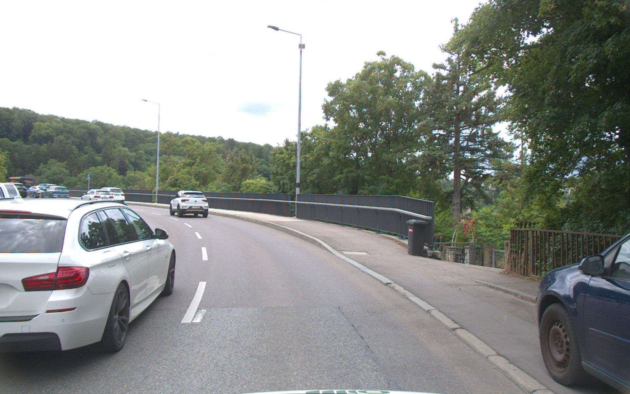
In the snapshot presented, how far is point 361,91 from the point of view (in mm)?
29569

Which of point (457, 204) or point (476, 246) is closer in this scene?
point (476, 246)

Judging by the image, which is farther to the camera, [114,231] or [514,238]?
[514,238]

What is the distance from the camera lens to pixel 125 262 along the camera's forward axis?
539 centimetres

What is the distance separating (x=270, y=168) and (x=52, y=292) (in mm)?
36092

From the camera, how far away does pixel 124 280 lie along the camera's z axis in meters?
5.33

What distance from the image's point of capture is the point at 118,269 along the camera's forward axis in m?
5.28

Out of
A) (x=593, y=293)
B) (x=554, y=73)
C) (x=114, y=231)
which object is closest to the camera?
(x=593, y=293)

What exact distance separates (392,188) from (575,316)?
25.1m

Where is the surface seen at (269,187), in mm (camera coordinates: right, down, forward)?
(-3789, -416, 39957)

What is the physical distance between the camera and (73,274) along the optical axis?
4.19 m

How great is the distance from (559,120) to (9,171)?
1176 inches

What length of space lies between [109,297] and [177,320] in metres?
1.80

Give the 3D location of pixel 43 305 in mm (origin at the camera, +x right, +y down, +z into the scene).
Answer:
(-1990, 766, 3810)

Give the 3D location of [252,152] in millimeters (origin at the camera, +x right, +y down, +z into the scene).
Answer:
(-6297, -3629, 48939)

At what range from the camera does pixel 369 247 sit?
15.2m

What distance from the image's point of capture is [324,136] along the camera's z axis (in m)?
32.0

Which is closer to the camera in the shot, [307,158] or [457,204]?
[457,204]

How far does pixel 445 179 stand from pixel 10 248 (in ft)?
89.5

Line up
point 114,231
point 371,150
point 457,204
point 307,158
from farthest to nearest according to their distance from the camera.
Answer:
point 307,158 > point 371,150 > point 457,204 > point 114,231

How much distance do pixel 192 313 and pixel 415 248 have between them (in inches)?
343

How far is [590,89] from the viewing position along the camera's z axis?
29.3ft

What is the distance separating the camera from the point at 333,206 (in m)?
24.4
